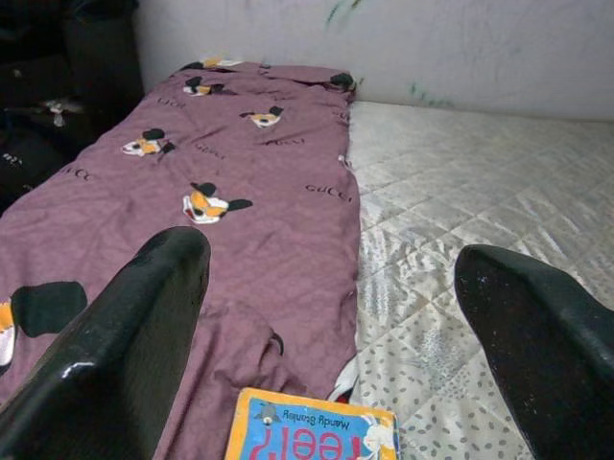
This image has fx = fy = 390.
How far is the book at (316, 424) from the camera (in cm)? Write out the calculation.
Real size ≈ 16.5 cm
Opposite edges: (232, 424), (395, 424)
Size in pixels = 395 − 232 = 163 px
Distance = focal length × real size ÷ size in pixels = 390 × 16.5 ÷ 163 = 39.5 cm
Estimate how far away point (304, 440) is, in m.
0.376
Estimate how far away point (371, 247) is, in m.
0.686
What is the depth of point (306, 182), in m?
0.808
